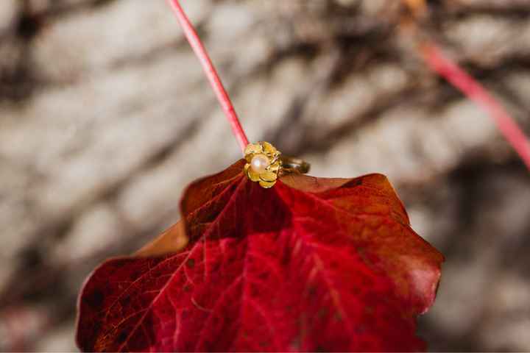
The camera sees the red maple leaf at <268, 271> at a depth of 15 centimetres.
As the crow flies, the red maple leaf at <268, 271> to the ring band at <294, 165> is 3 centimetres.
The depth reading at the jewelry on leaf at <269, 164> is 14 centimetres.
